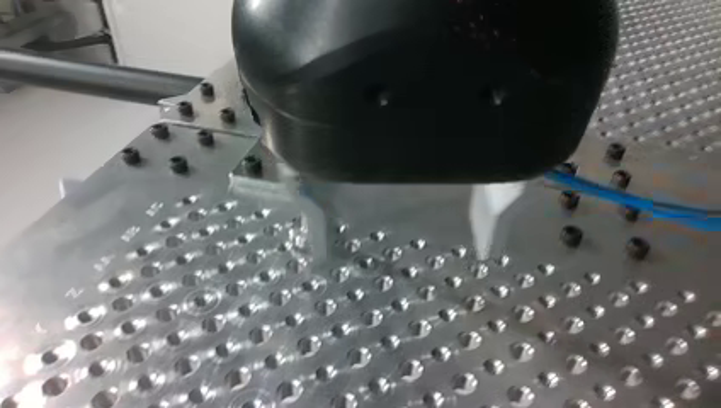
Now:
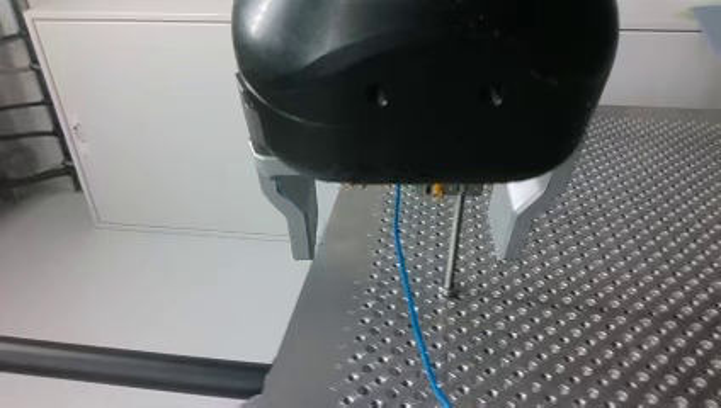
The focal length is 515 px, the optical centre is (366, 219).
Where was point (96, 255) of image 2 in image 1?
[126, 117]
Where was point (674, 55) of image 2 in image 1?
out of view
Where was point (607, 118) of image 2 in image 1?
out of view
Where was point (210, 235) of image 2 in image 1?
hidden
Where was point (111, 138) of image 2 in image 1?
out of view
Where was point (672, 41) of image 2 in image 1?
out of view
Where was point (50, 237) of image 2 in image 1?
[85, 97]
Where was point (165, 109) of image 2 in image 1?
out of view
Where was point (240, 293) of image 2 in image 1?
hidden
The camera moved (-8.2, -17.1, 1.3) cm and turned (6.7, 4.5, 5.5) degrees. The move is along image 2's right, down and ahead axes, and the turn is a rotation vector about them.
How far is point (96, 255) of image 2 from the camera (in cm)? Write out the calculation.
Match in image 1: (126, 117)
Lens distortion: small
Without the rotation = (126, 117) rotated by (-6.7, -4.5, -5.5) degrees = (72, 201)
Shift in y = 201 - 255 = -54 px
Pixels from centre = 201 - 219 = -18 px
Depth = (focal length * move down - pixels from centre * move ahead) / shift = (515 * (-17.1) - (-18) * 1.3) / (-54) = (-8806.5 - (-23.4)) / (-54) = -8783.1 / (-54) = 162.7 cm
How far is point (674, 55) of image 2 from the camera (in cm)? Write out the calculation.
Match in image 1: out of view, so can't triangulate
Depth by eye ~ 117.8 cm
